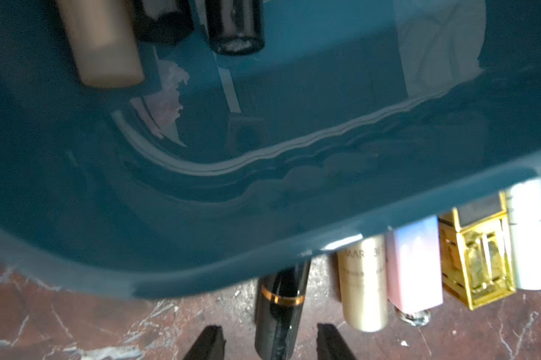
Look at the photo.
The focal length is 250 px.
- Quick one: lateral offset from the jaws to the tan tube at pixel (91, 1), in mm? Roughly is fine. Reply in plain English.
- From here, 56 mm left.
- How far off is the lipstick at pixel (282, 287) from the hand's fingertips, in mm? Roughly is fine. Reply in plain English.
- roughly 19 mm
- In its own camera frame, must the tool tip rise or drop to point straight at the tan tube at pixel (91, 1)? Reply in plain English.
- I'd say up.
